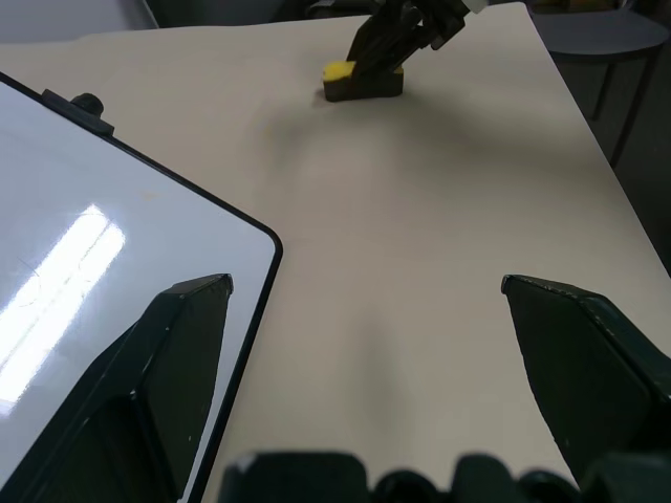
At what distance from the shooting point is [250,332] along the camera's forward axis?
0.21 m

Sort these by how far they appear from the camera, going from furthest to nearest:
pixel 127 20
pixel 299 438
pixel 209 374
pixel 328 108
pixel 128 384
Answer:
1. pixel 127 20
2. pixel 328 108
3. pixel 299 438
4. pixel 209 374
5. pixel 128 384

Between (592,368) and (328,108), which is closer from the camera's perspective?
(592,368)

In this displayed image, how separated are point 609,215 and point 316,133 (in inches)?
8.74

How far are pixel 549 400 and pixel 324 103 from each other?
0.34 m

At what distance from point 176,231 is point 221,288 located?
0.389 feet

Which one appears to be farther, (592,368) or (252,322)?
(252,322)

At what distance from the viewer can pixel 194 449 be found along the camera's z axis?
0.08 meters

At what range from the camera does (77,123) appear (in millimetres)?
196

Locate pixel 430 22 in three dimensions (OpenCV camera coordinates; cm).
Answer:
(7.8, -18.8, 33.1)

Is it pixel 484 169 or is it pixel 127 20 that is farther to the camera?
pixel 127 20

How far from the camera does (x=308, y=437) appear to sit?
0.585 feet

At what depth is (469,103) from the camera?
0.35 metres

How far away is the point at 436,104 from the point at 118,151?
0.26 metres

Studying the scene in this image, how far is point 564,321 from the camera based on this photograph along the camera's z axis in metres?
0.08

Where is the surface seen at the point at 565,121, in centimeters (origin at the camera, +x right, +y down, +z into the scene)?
(18.5, -10.6, 32.6)

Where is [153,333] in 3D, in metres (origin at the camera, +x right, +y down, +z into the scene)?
(-0.029, 0.013, 0.066)

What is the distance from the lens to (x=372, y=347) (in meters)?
0.20

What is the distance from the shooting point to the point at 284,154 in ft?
1.08

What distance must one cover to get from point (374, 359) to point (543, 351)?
121 mm

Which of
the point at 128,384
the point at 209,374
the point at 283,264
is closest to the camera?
the point at 128,384

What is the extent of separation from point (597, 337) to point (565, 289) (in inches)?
0.56

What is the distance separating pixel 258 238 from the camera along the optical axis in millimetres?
238
